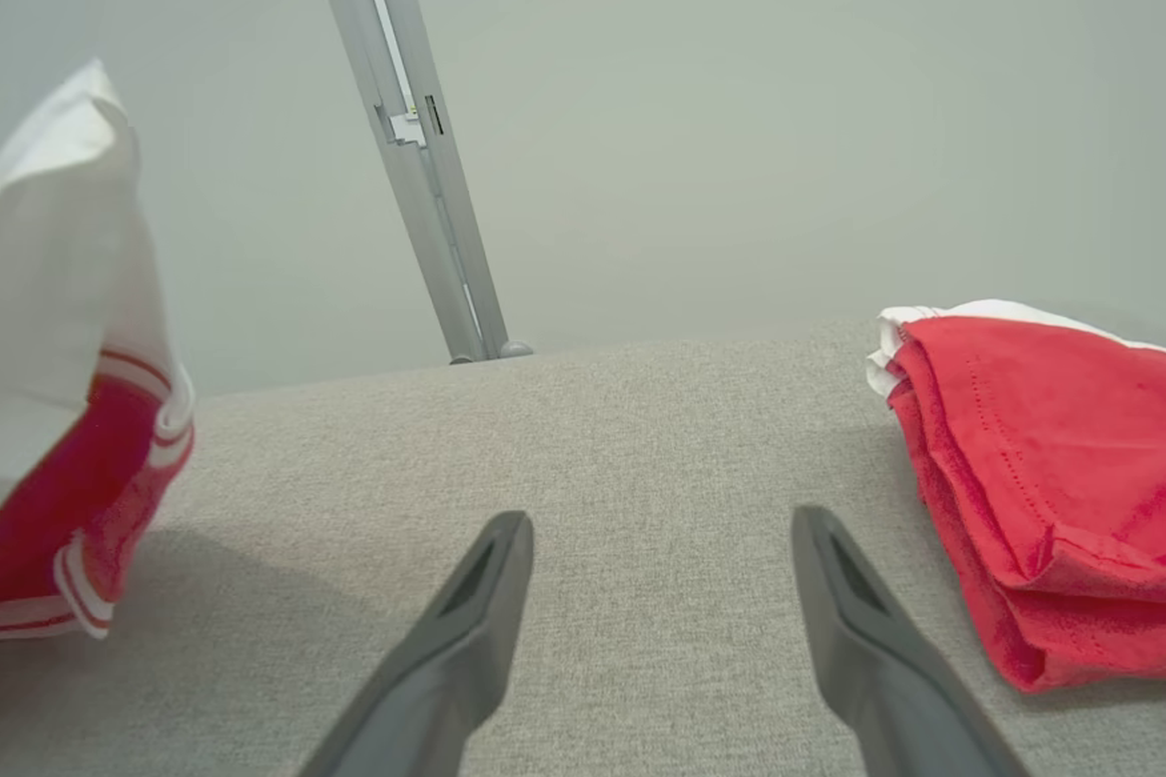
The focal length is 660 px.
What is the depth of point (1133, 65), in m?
0.619
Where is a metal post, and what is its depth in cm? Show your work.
Location: (428, 171)
Endpoints: (392, 188), (460, 166)
Size in pixels = sqrt((460 - 392)^2 + (188 - 166)^2) = 71 px
True size ≈ 7.4 cm
Depth = focal length * true size / size in pixels = 660 * 7.4 / 71 = 68.8 cm
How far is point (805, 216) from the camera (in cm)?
70.0
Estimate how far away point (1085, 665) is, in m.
0.174
